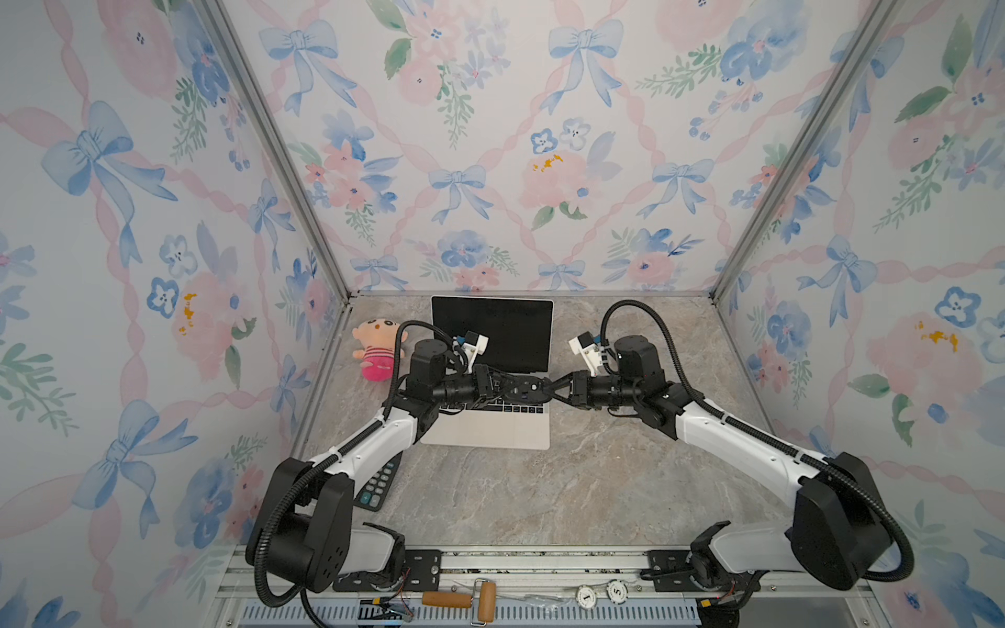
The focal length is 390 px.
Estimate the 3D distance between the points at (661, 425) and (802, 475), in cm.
19.3
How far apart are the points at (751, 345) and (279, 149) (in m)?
1.29
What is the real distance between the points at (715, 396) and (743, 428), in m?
0.52
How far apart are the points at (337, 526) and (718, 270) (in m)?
1.20
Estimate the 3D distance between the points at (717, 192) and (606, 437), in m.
0.68
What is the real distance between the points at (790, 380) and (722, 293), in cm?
36.4
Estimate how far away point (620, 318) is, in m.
1.17
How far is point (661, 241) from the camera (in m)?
1.12
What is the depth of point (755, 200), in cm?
101.5
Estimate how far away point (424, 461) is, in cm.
89.1
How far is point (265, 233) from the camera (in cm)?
87.7
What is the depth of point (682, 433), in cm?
58.8
